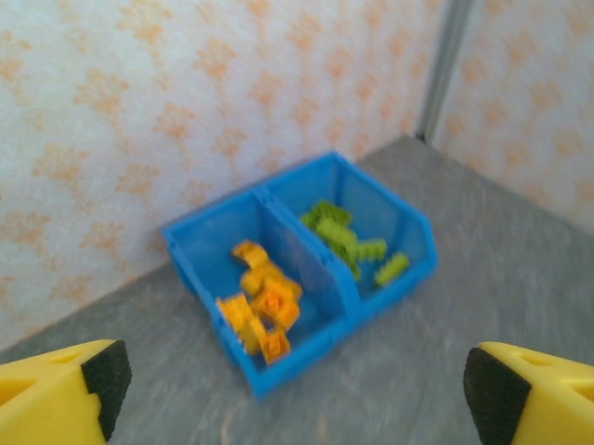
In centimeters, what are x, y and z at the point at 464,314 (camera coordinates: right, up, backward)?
(24.5, -13.1, -51.8)

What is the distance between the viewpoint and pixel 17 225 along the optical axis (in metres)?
0.430

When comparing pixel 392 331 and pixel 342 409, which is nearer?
pixel 342 409

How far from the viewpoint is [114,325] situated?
1.699 ft

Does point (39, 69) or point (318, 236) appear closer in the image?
point (39, 69)

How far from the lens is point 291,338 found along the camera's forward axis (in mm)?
495

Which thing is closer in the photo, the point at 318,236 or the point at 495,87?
the point at 318,236

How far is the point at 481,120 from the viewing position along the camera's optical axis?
746 mm

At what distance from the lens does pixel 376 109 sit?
72.4 centimetres

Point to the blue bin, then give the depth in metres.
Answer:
[307, 347], 0.432 metres

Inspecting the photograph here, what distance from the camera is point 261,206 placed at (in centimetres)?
53.6

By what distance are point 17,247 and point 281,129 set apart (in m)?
0.401

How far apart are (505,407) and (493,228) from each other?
0.632 meters

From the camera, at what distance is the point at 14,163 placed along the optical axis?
0.393 metres

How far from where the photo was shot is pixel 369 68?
645mm

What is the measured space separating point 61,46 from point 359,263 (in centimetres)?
46.8

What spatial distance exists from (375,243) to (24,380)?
20.91 inches

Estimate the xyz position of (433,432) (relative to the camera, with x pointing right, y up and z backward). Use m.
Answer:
(0.162, -0.241, -0.415)
